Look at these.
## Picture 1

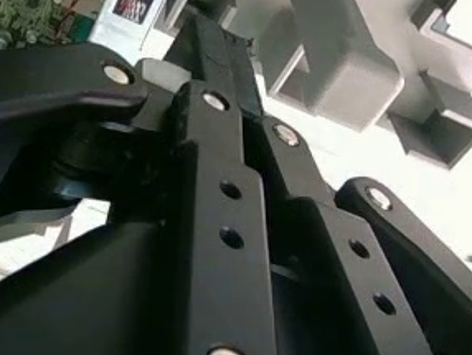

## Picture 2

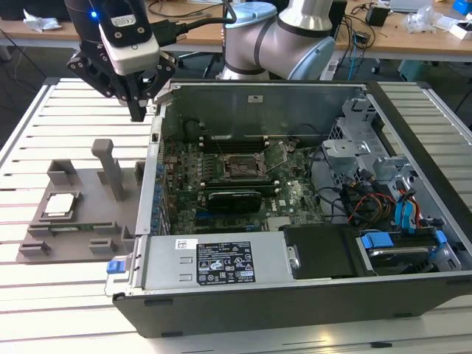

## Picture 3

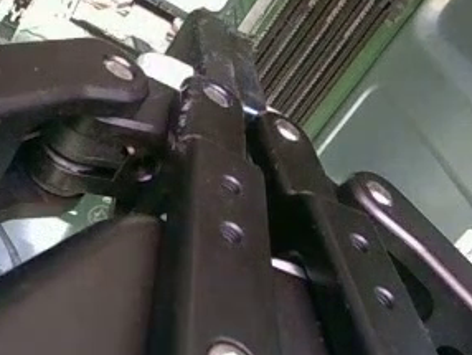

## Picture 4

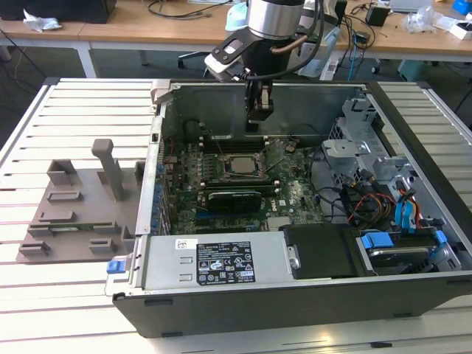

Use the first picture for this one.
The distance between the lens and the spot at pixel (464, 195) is 0.478 meters.
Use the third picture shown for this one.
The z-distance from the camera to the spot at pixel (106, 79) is 0.106 meters.
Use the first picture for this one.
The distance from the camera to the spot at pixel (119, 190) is 0.113 meters.
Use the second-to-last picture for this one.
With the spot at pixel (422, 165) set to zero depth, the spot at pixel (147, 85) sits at -0.113 meters.
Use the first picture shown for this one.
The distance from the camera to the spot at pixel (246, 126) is 0.129 meters.
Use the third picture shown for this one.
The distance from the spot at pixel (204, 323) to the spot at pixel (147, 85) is 0.059 meters.
